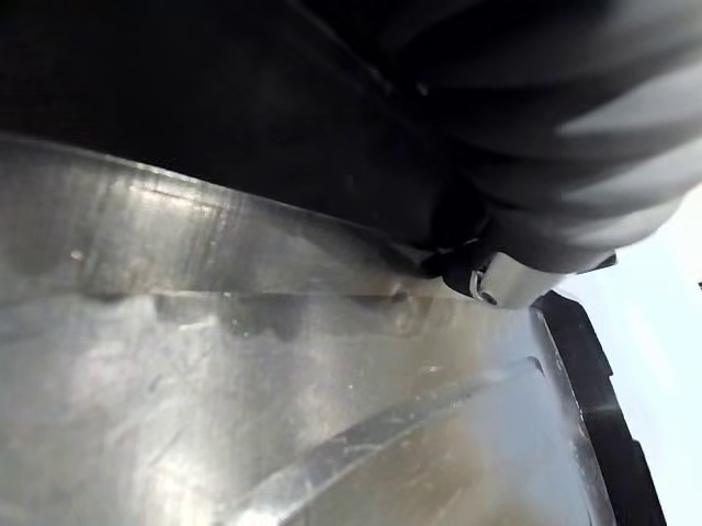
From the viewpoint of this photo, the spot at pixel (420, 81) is 68 millimeters away.
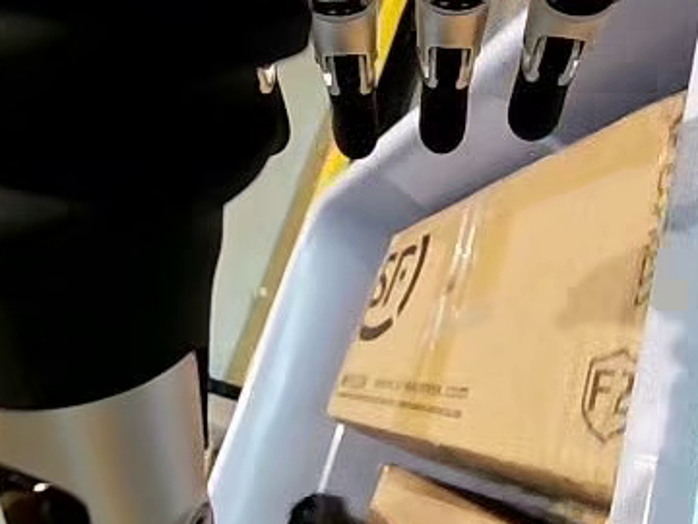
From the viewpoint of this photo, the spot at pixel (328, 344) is 469 millimeters away.
